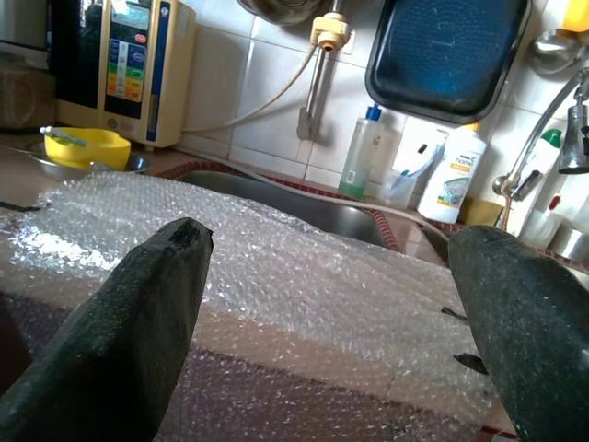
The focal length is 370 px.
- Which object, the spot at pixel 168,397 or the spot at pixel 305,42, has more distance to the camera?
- the spot at pixel 305,42
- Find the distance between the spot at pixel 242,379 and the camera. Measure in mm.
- 362 millimeters
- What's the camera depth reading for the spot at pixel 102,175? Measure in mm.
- 466 millimeters
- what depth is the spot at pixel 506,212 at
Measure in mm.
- 823 millimeters
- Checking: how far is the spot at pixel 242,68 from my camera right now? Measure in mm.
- 840 millimeters
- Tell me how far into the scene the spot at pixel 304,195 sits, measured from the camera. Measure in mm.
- 799 millimeters
